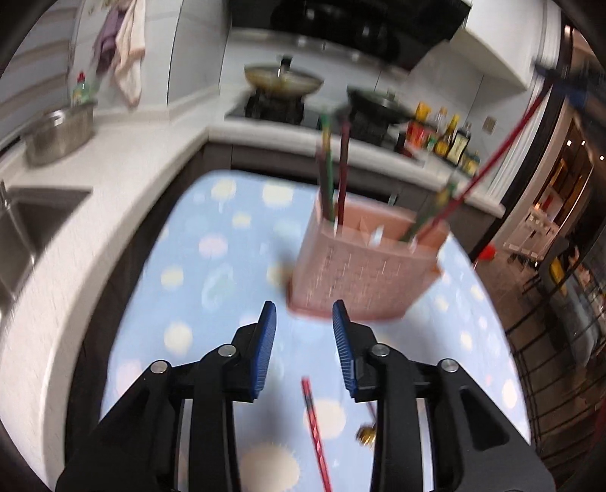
For the point at x=378, y=115 and the loose red chopstick near x=316, y=431, which is farther from the camera? point at x=378, y=115
From where this photo was taken, how far away is the blue dotted tablecloth near x=212, y=242? (Unit: meters) Number only. 0.342
Estimate depth: the point at x=434, y=241. (Unit: meters) Number only. 0.281
Is the pink utensil holder near x=364, y=265 in front of the point at x=183, y=84, as seen from the camera? (Y/N) Y
Distance of the point at x=278, y=164 from the lens? (Unit: meters) Number only. 0.685
What's the distance from my viewpoint to the point at x=486, y=143? (Unit: meters) Number only. 0.918
how far away is the blue dotted tablecloth near x=212, y=242 from the pink utensil holder near x=364, y=265
(Unit: meters) Number only. 0.234
